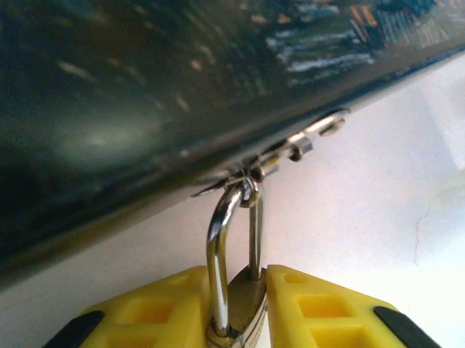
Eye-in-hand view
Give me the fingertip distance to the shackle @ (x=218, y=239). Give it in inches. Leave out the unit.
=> 1.5
